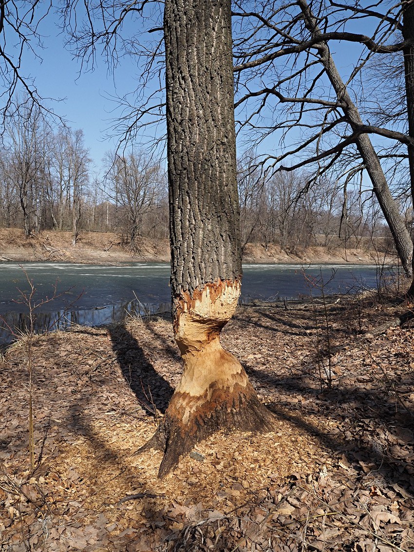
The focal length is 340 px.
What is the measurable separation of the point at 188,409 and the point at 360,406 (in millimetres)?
1621

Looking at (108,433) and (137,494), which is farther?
(108,433)

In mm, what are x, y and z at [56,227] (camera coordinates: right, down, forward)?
(-17143, -5501, 38969)

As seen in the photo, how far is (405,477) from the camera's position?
7.19 feet

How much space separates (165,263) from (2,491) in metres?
31.1

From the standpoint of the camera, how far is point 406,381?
3465 millimetres

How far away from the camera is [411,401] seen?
9.94 ft

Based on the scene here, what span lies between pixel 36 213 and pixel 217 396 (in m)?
39.4

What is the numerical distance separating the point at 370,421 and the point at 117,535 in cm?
208

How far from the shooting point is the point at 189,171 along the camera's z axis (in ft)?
8.67

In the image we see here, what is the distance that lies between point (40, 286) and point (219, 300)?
53.2ft

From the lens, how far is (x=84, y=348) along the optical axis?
6.54 m

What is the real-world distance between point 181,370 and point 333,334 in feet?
9.07

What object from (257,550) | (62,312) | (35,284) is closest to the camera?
(257,550)

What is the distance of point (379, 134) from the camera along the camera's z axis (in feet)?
16.8

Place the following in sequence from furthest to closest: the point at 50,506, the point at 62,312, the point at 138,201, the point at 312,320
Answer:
1. the point at 138,201
2. the point at 62,312
3. the point at 312,320
4. the point at 50,506

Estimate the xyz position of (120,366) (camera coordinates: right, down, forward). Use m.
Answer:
(-1.41, 1.47, 5.53)

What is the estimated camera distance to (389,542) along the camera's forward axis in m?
1.80

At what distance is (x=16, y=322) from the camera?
10.1 meters

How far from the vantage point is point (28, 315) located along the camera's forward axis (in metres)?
11.2

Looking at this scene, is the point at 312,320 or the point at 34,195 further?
the point at 34,195

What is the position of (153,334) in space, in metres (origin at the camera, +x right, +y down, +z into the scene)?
(-1.17, 1.27, 7.45)
